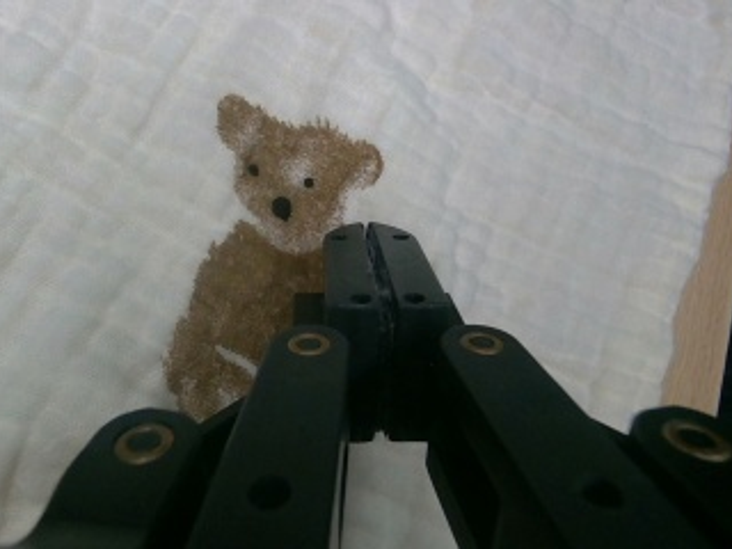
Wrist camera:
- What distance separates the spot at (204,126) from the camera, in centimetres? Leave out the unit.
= 11.0
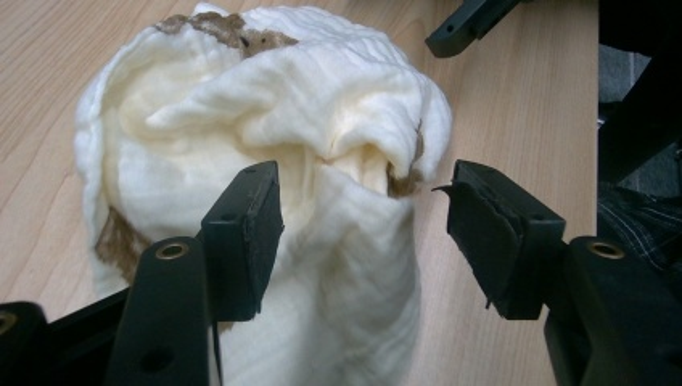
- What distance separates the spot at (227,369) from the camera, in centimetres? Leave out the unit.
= 12.4
